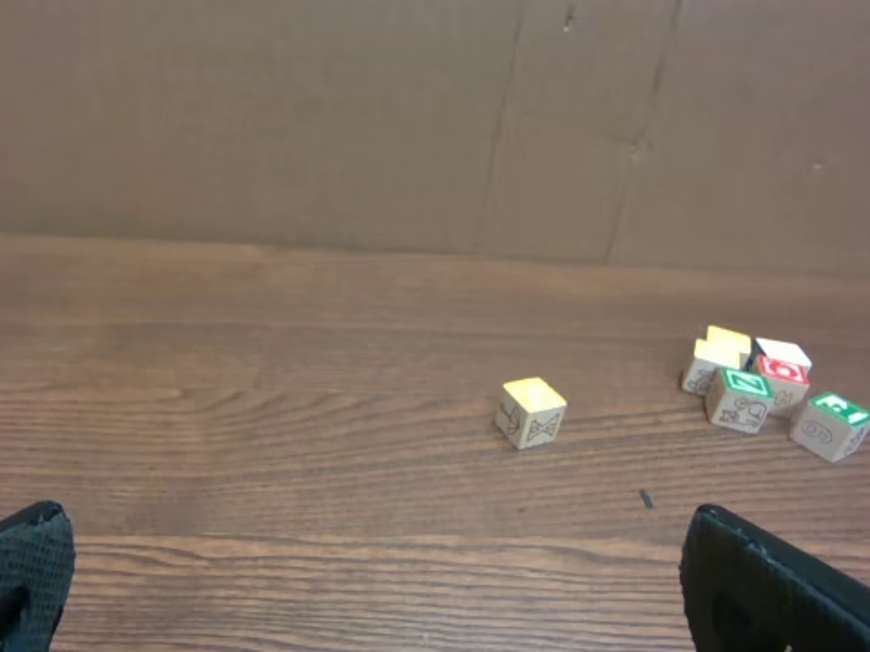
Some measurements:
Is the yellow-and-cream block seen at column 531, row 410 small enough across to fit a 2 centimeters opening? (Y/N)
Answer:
N
